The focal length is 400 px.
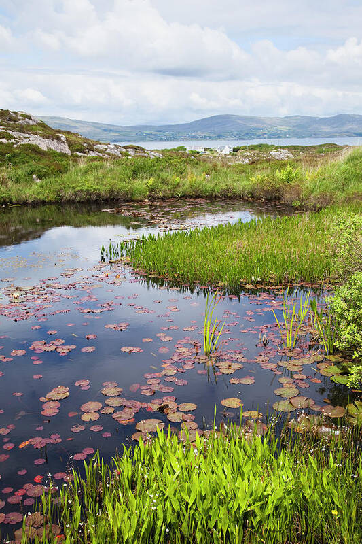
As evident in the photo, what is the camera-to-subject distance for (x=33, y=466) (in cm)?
394

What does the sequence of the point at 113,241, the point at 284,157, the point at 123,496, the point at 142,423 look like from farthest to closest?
the point at 284,157 → the point at 113,241 → the point at 142,423 → the point at 123,496

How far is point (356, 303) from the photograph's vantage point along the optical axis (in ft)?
19.3

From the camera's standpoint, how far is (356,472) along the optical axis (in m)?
3.29

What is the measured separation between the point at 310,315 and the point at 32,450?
16.8 feet

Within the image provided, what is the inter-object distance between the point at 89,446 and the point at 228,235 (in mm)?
8264

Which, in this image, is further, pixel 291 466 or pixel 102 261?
pixel 102 261

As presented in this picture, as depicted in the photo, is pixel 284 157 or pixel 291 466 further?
pixel 284 157

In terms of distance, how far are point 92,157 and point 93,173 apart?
34.0 feet

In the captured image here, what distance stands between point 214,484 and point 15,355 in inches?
169

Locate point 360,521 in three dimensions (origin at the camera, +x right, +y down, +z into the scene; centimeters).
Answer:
(126, 174, 282)

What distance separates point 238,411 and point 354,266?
310cm

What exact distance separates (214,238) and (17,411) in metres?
7.70

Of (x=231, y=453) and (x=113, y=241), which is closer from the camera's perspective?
(x=231, y=453)

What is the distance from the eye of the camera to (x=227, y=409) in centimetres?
482

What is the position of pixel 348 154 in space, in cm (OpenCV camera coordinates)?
(970, -680, 2347)

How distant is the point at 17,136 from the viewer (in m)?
35.1

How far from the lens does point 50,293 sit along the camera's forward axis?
351 inches

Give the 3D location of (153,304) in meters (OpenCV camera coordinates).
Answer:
(-0.56, 0.67, 8.27)

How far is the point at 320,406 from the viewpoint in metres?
4.85

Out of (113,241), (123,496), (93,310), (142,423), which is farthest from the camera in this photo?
(113,241)

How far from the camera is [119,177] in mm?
25250

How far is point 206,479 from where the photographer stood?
9.33ft
